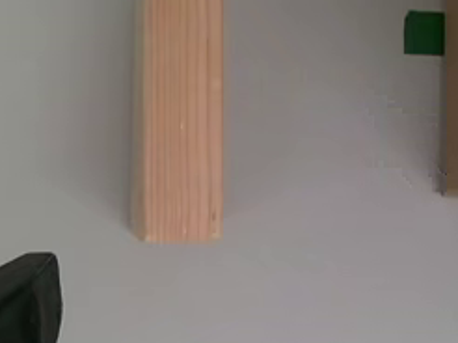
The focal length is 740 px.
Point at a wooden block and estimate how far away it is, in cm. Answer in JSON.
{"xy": [177, 45], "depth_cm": 31.7}
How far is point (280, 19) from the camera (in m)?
0.389
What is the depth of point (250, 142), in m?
0.383
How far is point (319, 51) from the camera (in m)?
0.394
